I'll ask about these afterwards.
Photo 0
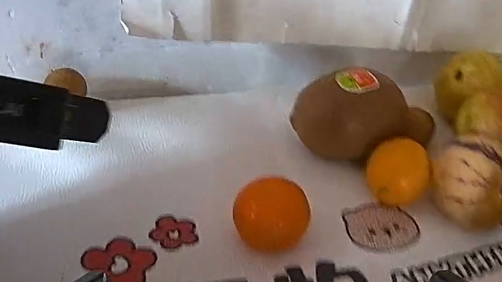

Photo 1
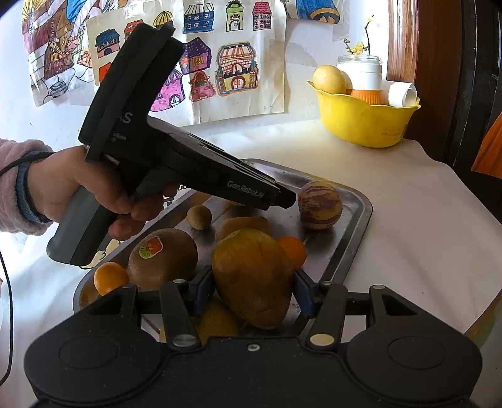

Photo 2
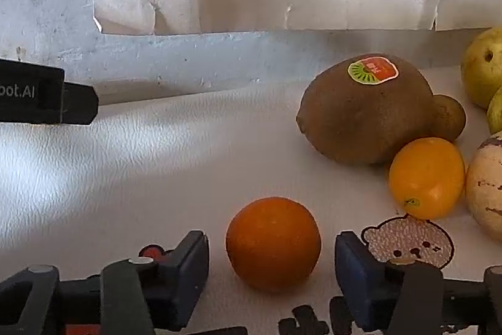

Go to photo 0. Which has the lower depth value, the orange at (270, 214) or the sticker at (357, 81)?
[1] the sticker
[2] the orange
[2] the orange
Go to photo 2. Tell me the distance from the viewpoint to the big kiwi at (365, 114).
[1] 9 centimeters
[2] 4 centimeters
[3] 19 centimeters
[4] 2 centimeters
[3] 19 centimeters
